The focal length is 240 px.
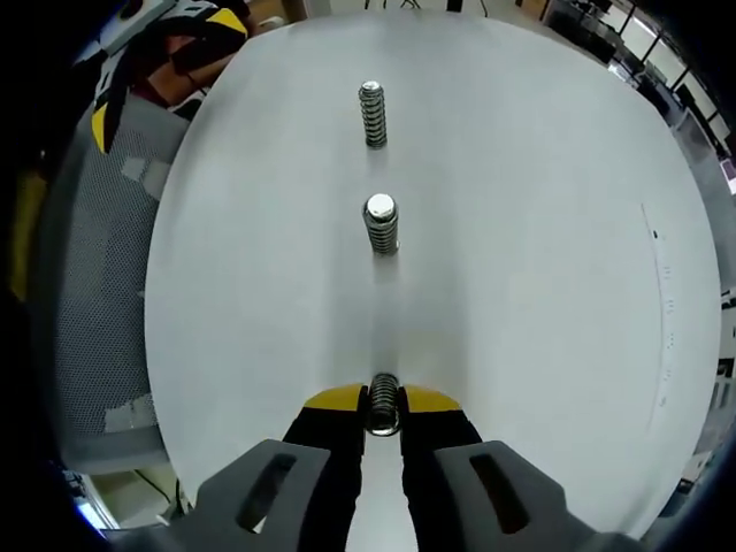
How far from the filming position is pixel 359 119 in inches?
6.90

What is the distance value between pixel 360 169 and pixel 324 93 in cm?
11.3

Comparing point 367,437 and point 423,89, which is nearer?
point 367,437

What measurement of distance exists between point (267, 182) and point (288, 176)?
1.9 cm

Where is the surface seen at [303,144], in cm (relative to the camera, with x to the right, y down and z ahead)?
(-6.3, -11.5, 17.4)

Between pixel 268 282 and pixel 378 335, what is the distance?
0.272 ft

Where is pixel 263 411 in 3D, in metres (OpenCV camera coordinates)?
(-0.081, 0.092, 0.142)

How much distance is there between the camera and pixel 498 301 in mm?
145

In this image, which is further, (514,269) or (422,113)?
(422,113)

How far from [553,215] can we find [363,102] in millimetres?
162

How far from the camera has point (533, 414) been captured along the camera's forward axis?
5.12 inches

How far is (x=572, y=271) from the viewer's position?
0.473 ft

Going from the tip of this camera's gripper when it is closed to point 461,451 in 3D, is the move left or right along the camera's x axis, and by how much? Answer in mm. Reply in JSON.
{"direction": "right", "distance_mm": 20}

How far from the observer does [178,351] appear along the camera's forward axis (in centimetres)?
15.2

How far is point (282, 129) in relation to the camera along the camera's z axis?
0.180 m

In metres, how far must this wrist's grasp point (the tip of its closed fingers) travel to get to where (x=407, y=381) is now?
0.021

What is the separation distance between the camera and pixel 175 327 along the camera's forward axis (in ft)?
0.512

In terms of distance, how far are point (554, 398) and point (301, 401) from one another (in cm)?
18.2

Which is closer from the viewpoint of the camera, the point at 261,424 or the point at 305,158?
the point at 261,424

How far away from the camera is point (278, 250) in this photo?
160 millimetres

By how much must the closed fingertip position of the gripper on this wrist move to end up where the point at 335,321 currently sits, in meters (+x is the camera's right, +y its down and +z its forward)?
(-0.031, -0.037, 0.024)

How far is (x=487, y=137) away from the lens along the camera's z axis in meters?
0.166

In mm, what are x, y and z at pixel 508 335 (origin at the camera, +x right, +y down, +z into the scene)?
(86, 35, 141)

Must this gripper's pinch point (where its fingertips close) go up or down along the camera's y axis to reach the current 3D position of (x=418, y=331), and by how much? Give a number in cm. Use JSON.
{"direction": "up", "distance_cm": 3.1}

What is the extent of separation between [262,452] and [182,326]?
0.558ft
